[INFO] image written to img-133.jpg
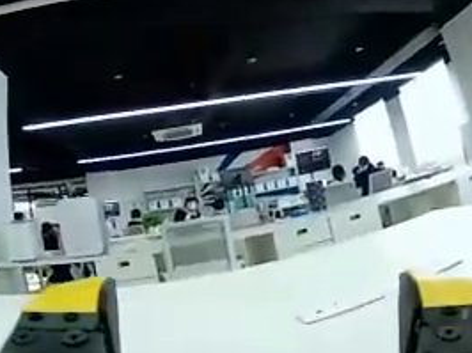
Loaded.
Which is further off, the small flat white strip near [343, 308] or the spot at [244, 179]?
the spot at [244, 179]
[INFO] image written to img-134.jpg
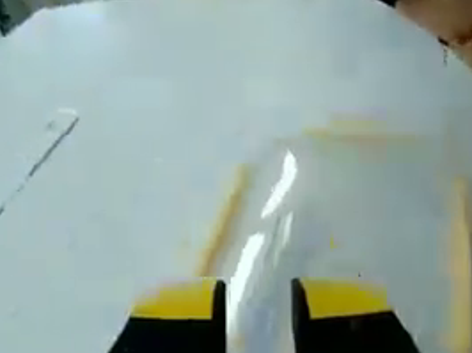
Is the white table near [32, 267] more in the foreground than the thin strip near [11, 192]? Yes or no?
yes
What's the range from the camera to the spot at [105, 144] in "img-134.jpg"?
1.4 ft
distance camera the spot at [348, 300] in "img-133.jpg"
1.8 ft
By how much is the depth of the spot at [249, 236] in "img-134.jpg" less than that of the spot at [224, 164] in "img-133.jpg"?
16.8 ft
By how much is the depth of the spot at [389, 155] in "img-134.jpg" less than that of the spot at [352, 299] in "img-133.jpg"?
0.7 ft
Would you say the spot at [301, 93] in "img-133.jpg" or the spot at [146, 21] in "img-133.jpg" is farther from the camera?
the spot at [301, 93] in "img-133.jpg"
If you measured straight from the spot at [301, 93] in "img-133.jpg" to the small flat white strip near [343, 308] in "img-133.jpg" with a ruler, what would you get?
16.5 ft
